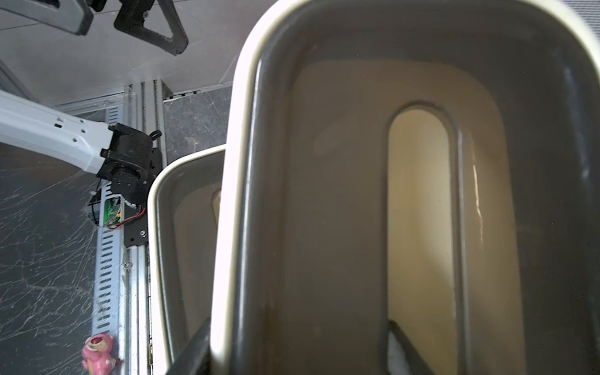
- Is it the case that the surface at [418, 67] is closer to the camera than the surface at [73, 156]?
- yes
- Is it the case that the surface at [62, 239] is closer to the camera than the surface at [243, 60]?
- no
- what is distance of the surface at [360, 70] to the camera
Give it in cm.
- around 9 cm
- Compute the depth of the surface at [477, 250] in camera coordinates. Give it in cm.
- around 10 cm
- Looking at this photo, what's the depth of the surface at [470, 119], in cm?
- around 10 cm
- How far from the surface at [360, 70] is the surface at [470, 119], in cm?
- around 4 cm
